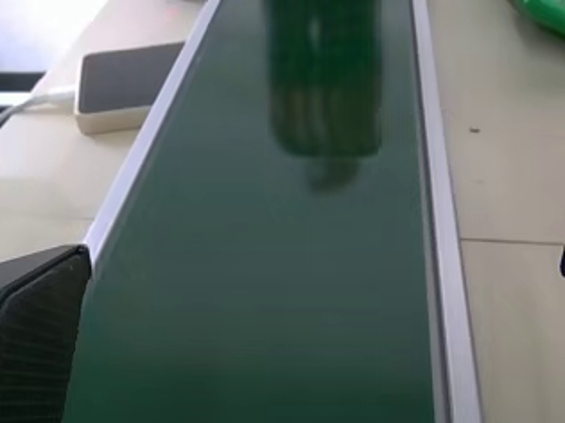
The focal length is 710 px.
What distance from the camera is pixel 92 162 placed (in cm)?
35.2

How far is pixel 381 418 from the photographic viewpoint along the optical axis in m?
0.134

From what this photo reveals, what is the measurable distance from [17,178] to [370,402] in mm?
260

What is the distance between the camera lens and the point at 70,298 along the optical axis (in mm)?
92

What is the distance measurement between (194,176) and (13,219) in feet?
0.505

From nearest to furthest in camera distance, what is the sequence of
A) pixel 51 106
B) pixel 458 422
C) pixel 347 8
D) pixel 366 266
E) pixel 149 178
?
pixel 458 422
pixel 366 266
pixel 149 178
pixel 347 8
pixel 51 106

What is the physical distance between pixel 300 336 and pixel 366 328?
0.046 feet

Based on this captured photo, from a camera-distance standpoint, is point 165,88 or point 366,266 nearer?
point 366,266

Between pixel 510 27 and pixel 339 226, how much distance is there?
323mm

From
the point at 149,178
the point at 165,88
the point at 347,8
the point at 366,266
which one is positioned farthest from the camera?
the point at 347,8

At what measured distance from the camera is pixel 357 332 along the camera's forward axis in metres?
0.151

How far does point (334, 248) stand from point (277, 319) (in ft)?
0.091

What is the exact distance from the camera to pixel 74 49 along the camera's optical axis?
1.490ft

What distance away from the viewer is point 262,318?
0.507ft

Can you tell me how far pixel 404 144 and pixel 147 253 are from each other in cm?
8.4

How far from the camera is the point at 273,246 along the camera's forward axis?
0.573ft

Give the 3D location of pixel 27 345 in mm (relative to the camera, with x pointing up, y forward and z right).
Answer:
(-15, 77, -28)

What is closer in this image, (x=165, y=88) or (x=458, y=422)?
(x=458, y=422)

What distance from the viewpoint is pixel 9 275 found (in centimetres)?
8.2

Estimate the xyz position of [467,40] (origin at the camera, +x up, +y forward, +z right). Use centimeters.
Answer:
(10.6, 43.8, 11.3)

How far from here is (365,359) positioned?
0.145m

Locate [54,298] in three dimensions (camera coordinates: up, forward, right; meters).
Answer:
(-0.011, 0.086, -0.028)

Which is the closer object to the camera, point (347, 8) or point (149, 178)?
point (149, 178)
